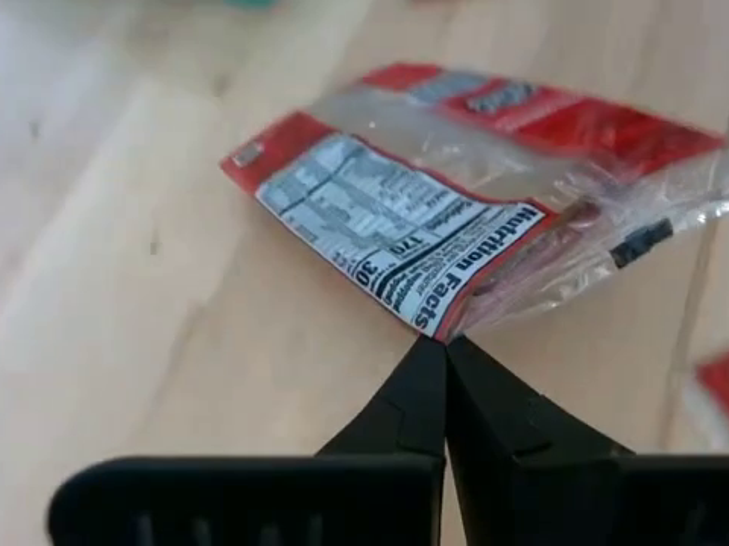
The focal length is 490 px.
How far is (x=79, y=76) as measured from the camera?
0.278 m

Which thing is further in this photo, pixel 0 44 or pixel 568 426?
pixel 0 44

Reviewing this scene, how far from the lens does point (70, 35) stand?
0.290 m

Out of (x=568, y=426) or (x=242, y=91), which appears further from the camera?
(x=242, y=91)

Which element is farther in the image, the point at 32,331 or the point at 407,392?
the point at 32,331

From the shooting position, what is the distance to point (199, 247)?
0.763 ft

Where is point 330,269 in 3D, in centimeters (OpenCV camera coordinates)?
(-1.5, -0.2, 22.1)

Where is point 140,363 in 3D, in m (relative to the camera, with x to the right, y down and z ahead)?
(-0.096, 0.039, 0.217)

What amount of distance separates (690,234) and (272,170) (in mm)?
182

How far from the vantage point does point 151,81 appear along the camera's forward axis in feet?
0.888

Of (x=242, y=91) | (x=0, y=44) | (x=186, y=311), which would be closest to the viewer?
(x=186, y=311)

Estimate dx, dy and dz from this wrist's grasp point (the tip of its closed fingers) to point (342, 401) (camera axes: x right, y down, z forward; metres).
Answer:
(-0.026, 0.032, 0.092)

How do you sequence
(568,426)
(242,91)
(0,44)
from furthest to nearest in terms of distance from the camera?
1. (0,44)
2. (242,91)
3. (568,426)

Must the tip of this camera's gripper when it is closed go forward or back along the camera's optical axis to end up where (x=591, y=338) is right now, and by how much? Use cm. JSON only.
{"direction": "forward", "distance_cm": 8.4}

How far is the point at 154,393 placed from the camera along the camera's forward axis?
0.212 metres

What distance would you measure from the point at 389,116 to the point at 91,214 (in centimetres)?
15.1

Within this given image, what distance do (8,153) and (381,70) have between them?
19.8cm

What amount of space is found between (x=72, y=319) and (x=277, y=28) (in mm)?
181

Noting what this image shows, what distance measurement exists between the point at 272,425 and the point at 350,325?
2.01 inches

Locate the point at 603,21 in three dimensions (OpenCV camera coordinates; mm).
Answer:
(124, -131, 247)

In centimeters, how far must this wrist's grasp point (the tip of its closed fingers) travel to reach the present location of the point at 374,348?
9.9

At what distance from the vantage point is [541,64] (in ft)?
0.797

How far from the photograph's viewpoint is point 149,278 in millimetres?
230

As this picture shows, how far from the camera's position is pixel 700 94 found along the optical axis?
22.6 cm

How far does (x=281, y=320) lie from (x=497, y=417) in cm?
15.8

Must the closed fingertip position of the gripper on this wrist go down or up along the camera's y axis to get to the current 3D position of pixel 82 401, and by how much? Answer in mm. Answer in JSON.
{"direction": "down", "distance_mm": 34}

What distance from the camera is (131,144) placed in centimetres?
25.8
